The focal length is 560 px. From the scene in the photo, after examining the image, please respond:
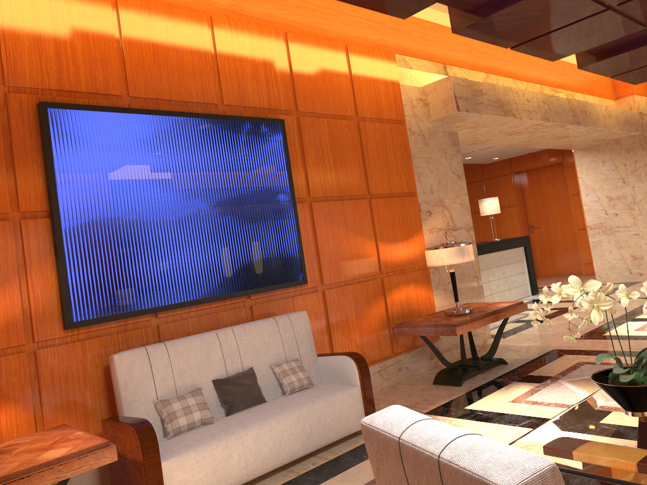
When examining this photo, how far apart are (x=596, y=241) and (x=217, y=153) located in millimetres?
9369

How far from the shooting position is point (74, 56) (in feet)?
12.5

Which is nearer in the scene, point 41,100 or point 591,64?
point 41,100

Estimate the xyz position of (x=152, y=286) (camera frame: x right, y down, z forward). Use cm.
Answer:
(-118, 46, 388)

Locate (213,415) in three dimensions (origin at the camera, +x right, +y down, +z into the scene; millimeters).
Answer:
(-730, 1304, 3728)

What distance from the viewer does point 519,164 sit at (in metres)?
13.7

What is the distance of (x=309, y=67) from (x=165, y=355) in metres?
2.99

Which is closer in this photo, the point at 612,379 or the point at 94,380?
the point at 612,379

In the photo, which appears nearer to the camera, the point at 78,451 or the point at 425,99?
the point at 78,451

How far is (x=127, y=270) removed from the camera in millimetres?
3776

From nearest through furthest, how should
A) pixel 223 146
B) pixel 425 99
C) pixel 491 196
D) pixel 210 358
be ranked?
pixel 210 358, pixel 223 146, pixel 425 99, pixel 491 196

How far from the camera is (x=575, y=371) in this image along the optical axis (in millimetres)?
5011

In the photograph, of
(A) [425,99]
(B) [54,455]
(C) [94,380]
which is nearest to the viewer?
(B) [54,455]

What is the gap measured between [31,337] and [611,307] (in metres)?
3.18

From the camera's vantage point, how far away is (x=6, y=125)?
347 centimetres

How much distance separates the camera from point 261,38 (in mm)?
4948

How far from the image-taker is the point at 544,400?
170 inches

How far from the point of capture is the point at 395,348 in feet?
18.2

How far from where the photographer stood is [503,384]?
4929mm

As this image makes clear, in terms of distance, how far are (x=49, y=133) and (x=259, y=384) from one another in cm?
220

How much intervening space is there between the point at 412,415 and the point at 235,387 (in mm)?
2733

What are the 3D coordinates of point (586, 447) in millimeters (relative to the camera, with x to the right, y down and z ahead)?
(995, 862, 2121)

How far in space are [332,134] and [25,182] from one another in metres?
2.78
